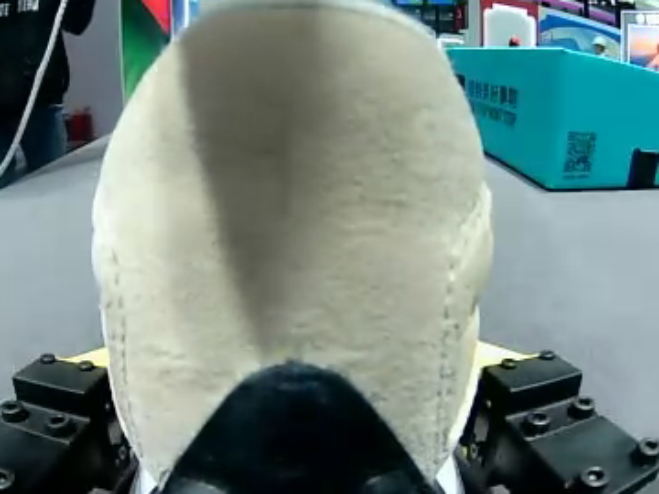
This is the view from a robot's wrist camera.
> How far away from the viewer does the spot at 610,92 sit (metres)?
Approx. 0.295m
> The spot at 509,224 and the spot at 467,242: which one is nearer to the camera?
The spot at 467,242
> Work out how far the spot at 454,13 is from the camera's viewpoint. Report lengths in metres.
Approx. 6.026m
